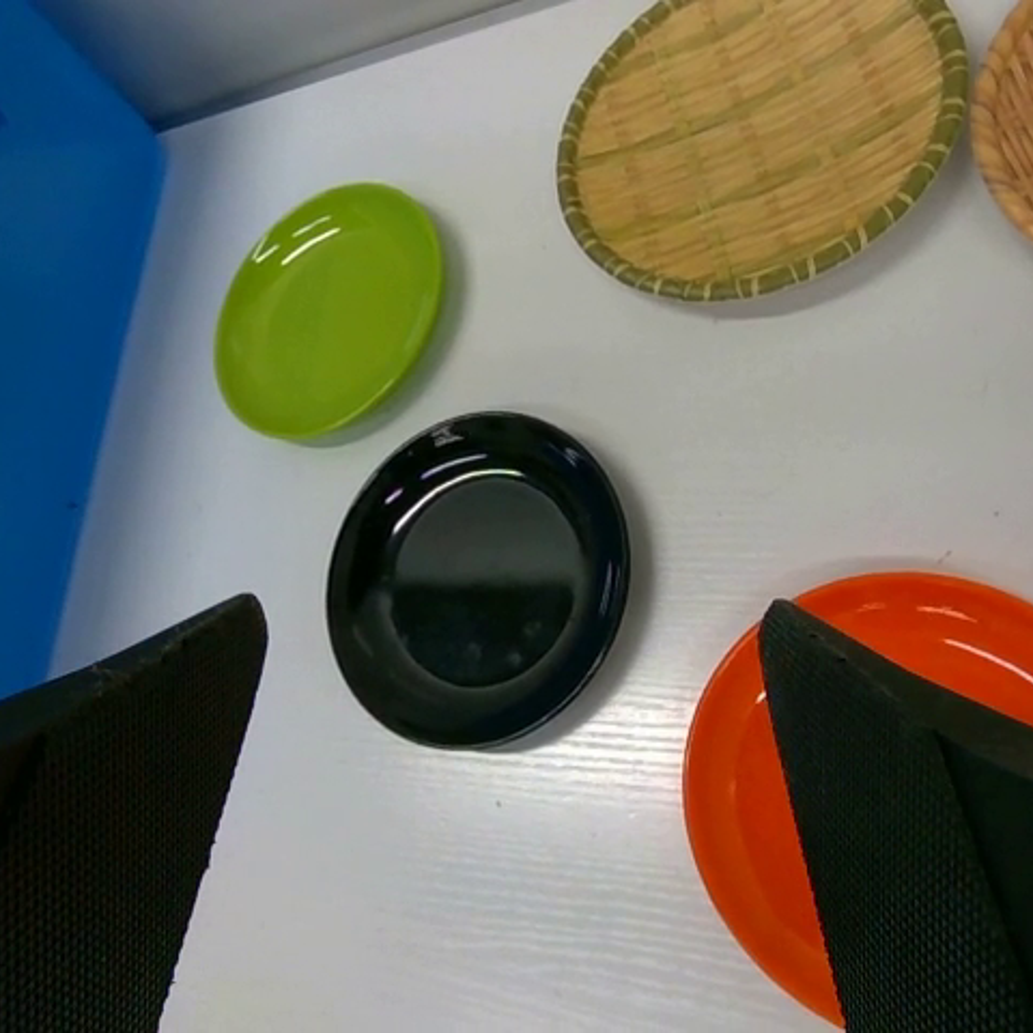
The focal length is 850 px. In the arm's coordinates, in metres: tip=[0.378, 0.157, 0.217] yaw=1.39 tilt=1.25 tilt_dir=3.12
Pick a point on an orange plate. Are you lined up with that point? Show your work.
Orange plate: at (960, 633)
Going straight down, the gripper lands at: (761, 721)
Error right in the picture: about 0.071 m
Error up in the picture: about 0.026 m
Picture right, in the arm's axes = (cos(yaw), sin(yaw)) = (cos(1.39), sin(1.39)) = (0.180, 0.984)
Picture up, in the arm's axes = (-sin(yaw), cos(yaw)) = (-0.984, 0.180)
Move = error right * picture right + error up * picture up = 0.071 * (0.180, 0.984) + 0.026 * (-0.984, 0.180) = (-0.013, 0.075) m
New position = tip + move = (0.378, 0.157) + (-0.013, 0.075) = (0.365, 0.232) m
Length of the move = sqrt((-0.013)^2 + 0.075^2) = 0.076 m
Lined up (within 0.02 m)? 0.076 >= 0.02, so no
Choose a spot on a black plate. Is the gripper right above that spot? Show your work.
Black plate: at (476, 586)
Going straight down, the gripper lands at: (761, 721)
Error right in the picture: about -0.119 m
Error up in the picture: about 0.064 m
Picture right, in the arm's axes = (cos(yaw), sin(yaw)) = (cos(1.39), sin(1.39)) = (0.180, 0.984)
Picture up, in the arm's axes = (-sin(yaw), cos(yaw)) = (-0.984, 0.180)
Move = error right * picture right + error up * picture up = -0.119 * (0.180, 0.984) + 0.064 * (-0.984, 0.180) = (-0.084, -0.106) m
New position = tip + move = (0.378, 0.157) + (-0.084, -0.106) = (0.294, 0.051) m
Length of the move = sqrt((-0.084)^2 + (-0.106)^2) = 0.135 m
Lined up (within 0.02 m)? 0.135 >= 0.02, so no
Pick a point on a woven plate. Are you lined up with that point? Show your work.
Woven plate: at (750, 138)
Going straight down, the gripper lands at: (761, 721)
Error right in the picture: about 0.019 m
Error up in the picture: about 0.256 m
Picture right, in the arm's axes = (cos(yaw), sin(yaw)) = (cos(1.39), sin(1.39)) = (0.180, 0.984)
Picture up, in the arm's axes = (-sin(yaw), cos(yaw)) = (-0.984, 0.180)
Move = error right * picture right + error up * picture up = 0.019 * (0.180, 0.984) + 0.256 * (-0.984, 0.180) = (-0.248, 0.065) m
New position = tip + move = (0.378, 0.157) + (-0.248, 0.065) = (0.130, 0.222) m
Length of the move = sqrt((-0.248)^2 + 0.065^2) = 0.256 m
Lined up (within 0.02 m)? 0.256 >= 0.02, so no
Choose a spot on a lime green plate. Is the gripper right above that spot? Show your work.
Lime green plate: at (330, 313)
Going straight down, the gripper lands at: (761, 721)
Error right in the picture: about -0.213 m
Error up in the picture: about 0.226 m
Picture right, in the arm's axes = (cos(yaw), sin(yaw)) = (cos(1.39), sin(1.39)) = (0.180, 0.984)
Picture up, in the arm's axes = (-sin(yaw), cos(yaw)) = (-0.984, 0.180)
Move = error right * picture right + error up * picture up = -0.213 * (0.180, 0.984) + 0.226 * (-0.984, 0.180) = (-0.261, -0.169) m
New position = tip + move = (0.378, 0.157) + (-0.261, -0.169) = (0.117, -0.012) m
Length of the move = sqrt((-0.261)^2 + (-0.169)^2) = 0.311 m
Lined up (within 0.02 m)? 0.311 >= 0.02, so no
